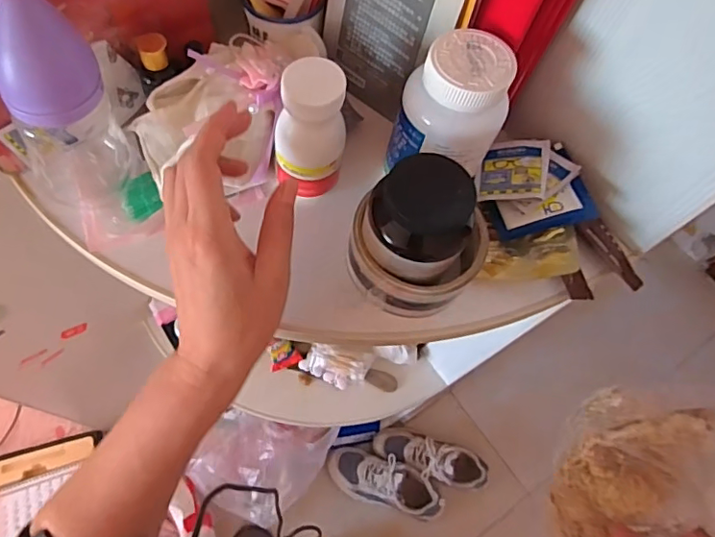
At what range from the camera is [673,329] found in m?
1.642

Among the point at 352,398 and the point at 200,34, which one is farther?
the point at 352,398

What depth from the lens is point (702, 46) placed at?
296mm

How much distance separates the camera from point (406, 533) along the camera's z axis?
1390 mm

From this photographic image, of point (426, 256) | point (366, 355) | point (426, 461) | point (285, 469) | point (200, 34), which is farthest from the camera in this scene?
point (426, 461)

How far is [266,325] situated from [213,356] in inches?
1.32

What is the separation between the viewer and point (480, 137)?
0.347 metres

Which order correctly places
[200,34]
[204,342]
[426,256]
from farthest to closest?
[200,34] > [426,256] > [204,342]

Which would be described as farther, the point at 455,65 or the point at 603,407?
the point at 603,407

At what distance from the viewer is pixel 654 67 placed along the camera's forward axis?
1.057ft

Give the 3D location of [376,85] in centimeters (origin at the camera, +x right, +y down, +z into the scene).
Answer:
(1.3, -14.7, 42.0)

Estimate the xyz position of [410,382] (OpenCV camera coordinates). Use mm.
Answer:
(80, 181, 923)

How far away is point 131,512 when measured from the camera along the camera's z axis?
0.918ft

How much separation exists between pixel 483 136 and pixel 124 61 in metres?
0.263

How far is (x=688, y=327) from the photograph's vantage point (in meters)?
1.653

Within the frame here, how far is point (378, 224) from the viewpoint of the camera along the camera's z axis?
12.72 inches

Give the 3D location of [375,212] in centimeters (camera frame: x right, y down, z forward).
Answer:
(0.9, -3.5, 32.3)

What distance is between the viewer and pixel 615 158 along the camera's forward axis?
38.6cm

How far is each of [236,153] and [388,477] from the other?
43.10 inches

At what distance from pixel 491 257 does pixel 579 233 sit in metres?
0.068

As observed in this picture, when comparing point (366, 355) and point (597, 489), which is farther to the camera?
point (366, 355)

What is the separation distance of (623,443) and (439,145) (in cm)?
20.5

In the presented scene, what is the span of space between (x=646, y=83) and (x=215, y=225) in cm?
26.5
